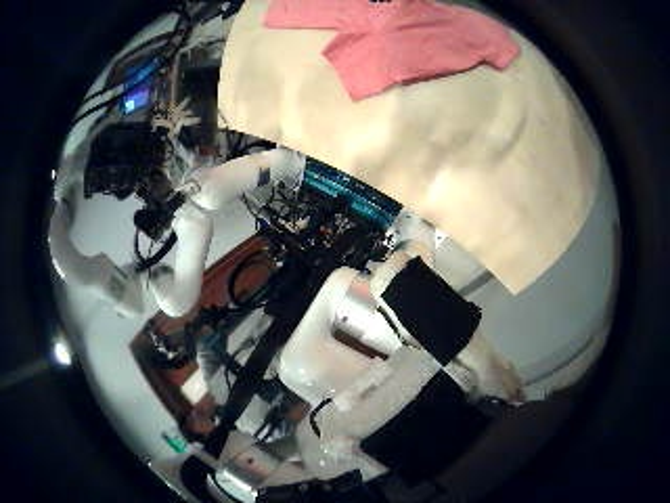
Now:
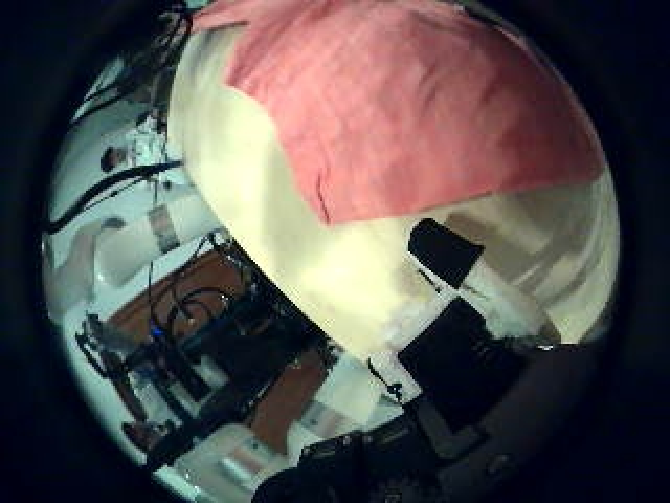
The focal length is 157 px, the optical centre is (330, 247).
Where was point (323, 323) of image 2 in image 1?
[389, 190]
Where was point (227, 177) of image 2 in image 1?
[321, 122]
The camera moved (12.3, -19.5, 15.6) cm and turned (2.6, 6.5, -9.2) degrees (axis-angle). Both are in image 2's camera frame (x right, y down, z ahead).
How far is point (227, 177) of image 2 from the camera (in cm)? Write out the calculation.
Same point in image 1: (321, 122)
Lens distortion: too large to triangulate
Estimated depth ≈ 17.0 cm
